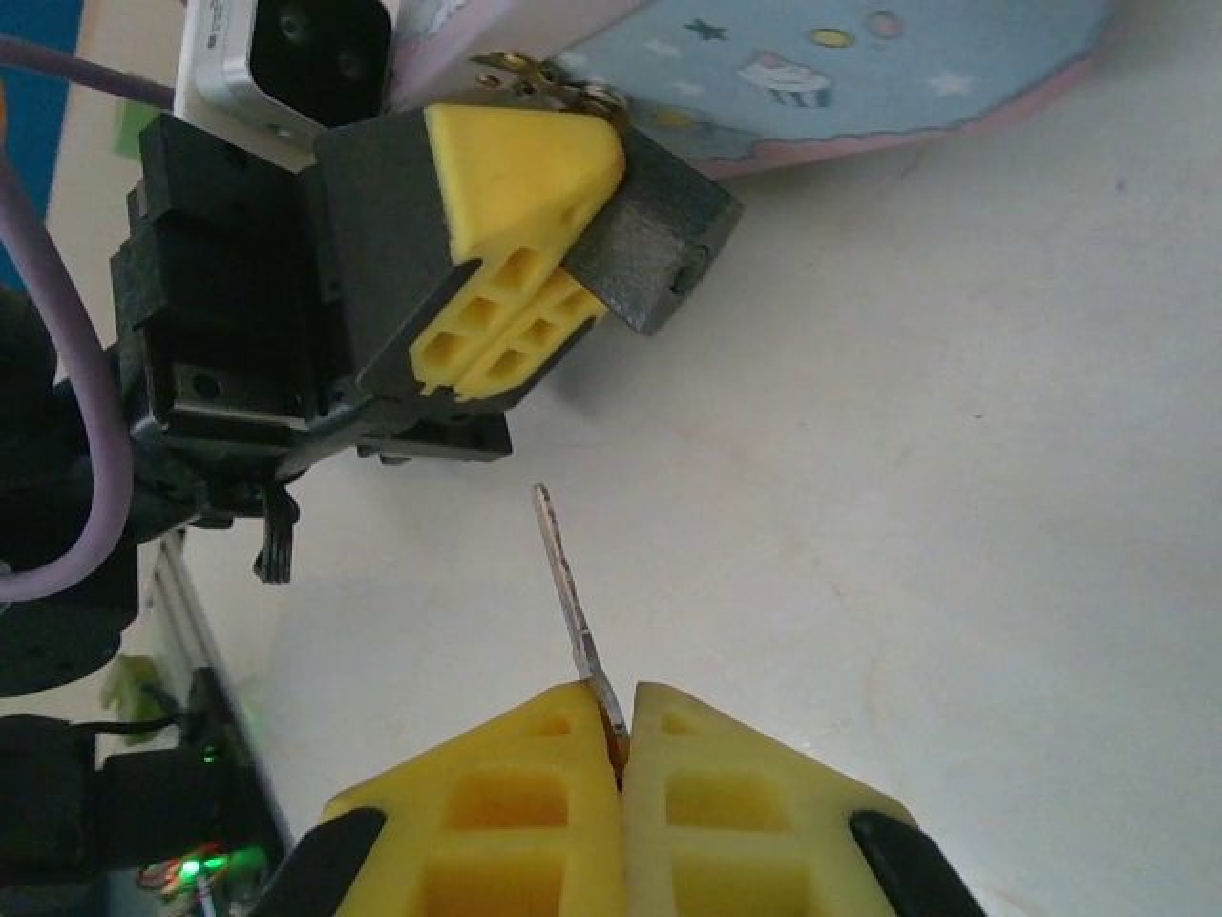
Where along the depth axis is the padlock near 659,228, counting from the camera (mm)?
149 millimetres
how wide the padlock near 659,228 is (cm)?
2.5 centimetres
